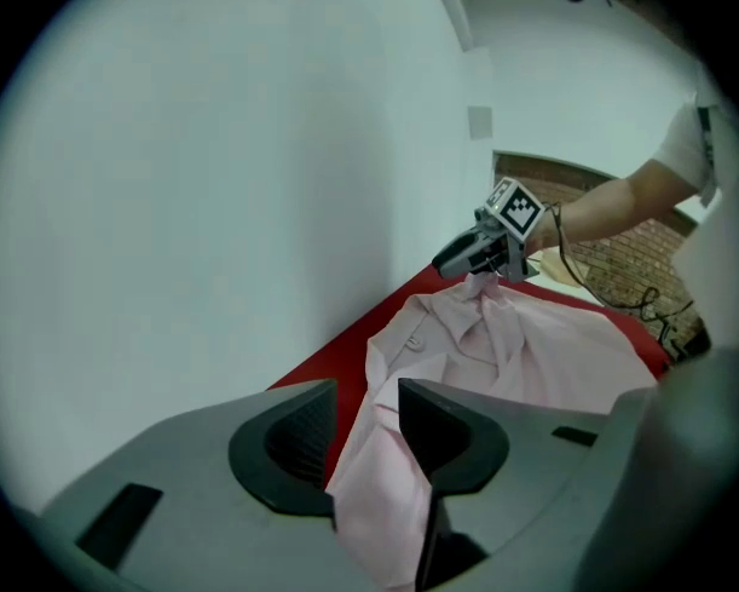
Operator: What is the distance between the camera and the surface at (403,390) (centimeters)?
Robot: 9.1 cm
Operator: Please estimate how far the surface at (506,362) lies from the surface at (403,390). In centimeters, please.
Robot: 20.1 cm
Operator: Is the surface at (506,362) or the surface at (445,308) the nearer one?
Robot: the surface at (506,362)
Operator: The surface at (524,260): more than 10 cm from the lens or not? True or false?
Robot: true
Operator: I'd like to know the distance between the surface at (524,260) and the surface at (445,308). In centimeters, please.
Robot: 15.8 cm
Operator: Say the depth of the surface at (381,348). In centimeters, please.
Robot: 22.6 cm
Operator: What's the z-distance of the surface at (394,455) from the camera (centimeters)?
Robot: 11.4 cm
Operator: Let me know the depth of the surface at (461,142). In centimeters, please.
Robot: 69.6 cm
